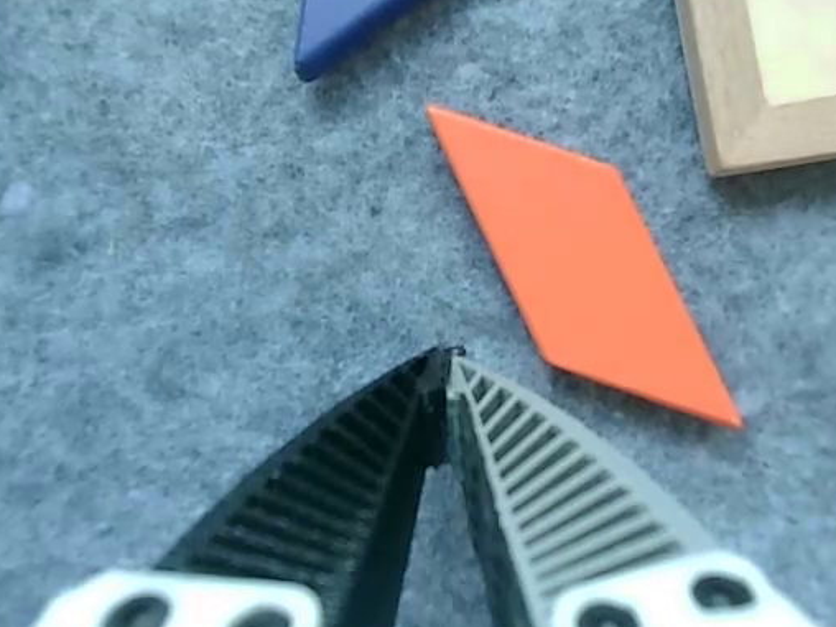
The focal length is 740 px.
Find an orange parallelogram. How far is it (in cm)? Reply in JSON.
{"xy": [585, 262], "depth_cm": 12.3}
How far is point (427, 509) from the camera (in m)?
0.129
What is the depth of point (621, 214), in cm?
12.3
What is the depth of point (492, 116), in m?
0.133
